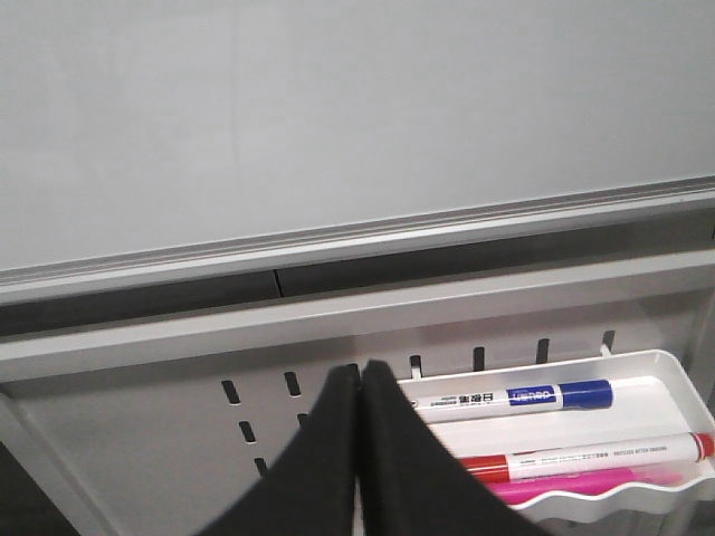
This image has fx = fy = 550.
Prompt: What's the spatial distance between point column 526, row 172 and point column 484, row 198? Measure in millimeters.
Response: 24 millimetres

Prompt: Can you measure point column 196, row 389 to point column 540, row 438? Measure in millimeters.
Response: 201 millimetres

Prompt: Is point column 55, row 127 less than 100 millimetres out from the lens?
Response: no

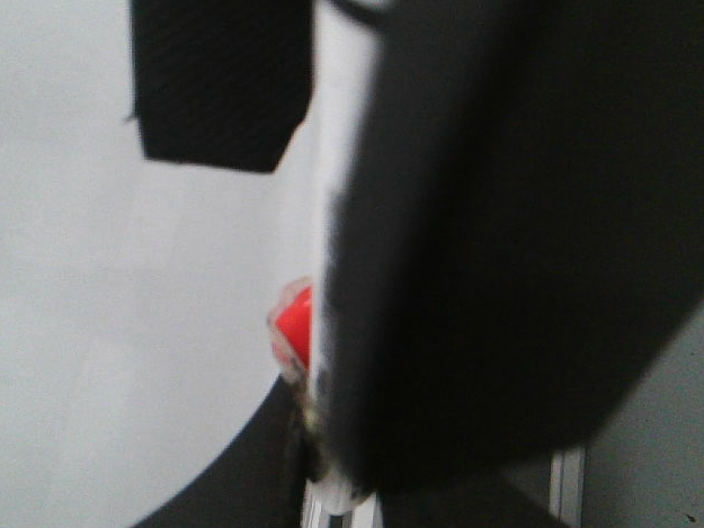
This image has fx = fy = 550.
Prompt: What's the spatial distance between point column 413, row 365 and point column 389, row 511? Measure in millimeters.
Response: 24 millimetres

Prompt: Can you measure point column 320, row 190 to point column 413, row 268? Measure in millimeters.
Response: 14 millimetres

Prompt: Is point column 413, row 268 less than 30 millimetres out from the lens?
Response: no

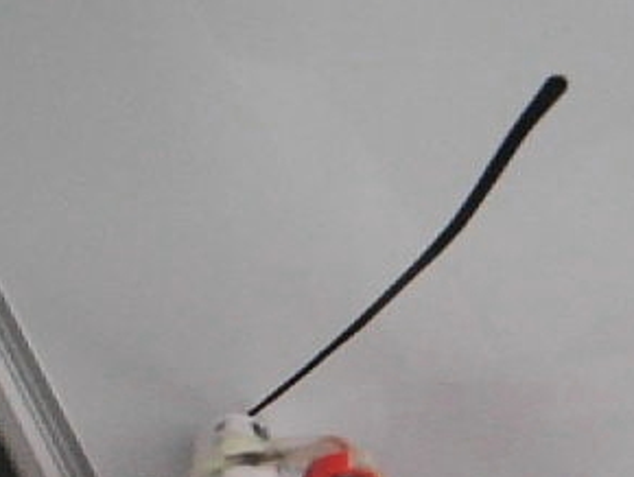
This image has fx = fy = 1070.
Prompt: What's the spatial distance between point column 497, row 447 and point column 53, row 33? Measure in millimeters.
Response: 135 millimetres

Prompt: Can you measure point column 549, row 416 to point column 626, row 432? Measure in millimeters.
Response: 13 millimetres

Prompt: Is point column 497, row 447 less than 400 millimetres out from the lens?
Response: yes

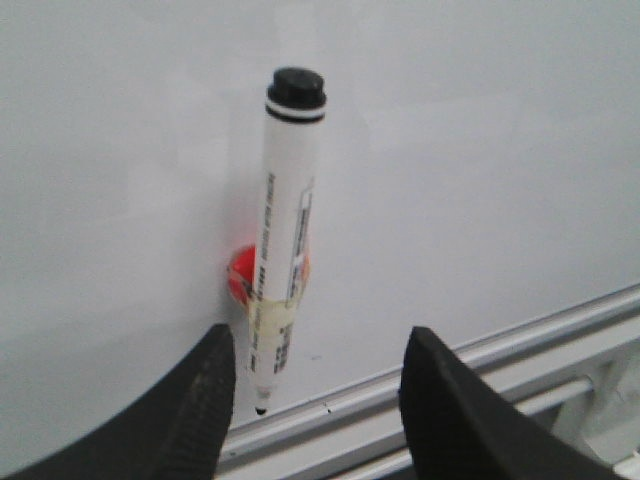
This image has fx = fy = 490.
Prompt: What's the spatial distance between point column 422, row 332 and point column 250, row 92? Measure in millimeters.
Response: 91 millimetres

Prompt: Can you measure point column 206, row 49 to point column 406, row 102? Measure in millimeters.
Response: 70 millimetres

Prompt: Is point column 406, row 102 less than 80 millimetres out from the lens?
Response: no

